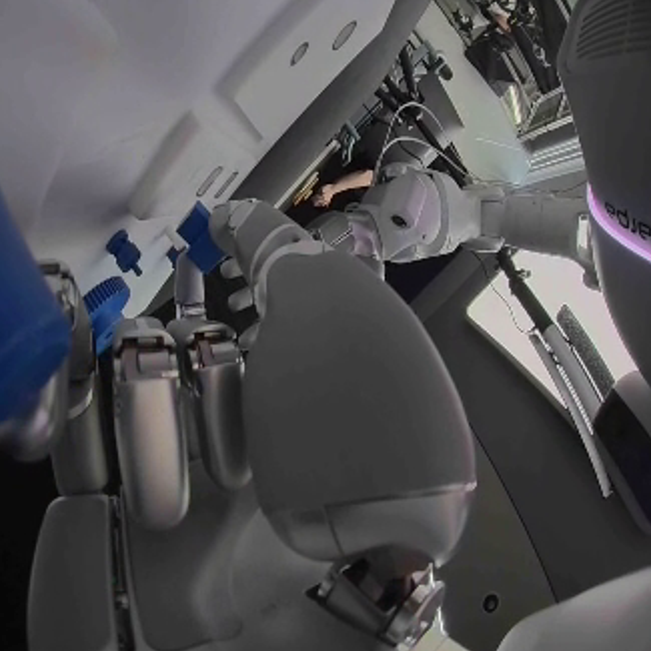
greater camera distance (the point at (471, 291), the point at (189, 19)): the point at (471, 291)
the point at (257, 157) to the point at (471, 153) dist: 3189 millimeters
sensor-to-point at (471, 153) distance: 2568 millimeters
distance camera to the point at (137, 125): 69 millimeters
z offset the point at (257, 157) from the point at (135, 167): 136 millimeters
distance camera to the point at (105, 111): 51 millimeters
